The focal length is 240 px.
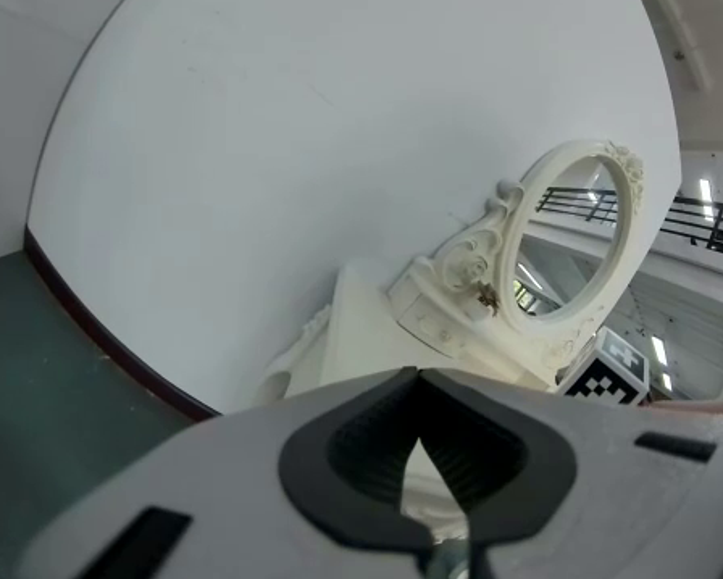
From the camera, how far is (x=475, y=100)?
0.413m

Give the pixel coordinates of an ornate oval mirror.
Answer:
(564,245)

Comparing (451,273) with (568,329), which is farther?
(568,329)

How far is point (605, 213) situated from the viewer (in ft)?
7.178

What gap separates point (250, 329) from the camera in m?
0.616

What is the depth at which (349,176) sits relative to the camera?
1.605ft

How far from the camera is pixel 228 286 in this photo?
569 millimetres

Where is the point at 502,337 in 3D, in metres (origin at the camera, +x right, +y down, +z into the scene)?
(0.402, 0.154, 0.633)

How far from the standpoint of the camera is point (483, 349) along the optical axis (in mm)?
639

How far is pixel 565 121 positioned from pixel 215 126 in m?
0.888

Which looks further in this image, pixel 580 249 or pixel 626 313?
pixel 626 313

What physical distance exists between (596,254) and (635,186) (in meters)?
2.830

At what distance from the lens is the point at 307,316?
61.2cm

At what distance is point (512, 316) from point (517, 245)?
21.1cm

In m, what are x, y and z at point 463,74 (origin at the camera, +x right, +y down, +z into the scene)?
(0.211, -0.488, 0.388)

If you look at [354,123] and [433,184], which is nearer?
[354,123]

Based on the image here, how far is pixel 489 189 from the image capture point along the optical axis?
50.3 cm

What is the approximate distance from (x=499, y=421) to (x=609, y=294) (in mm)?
985
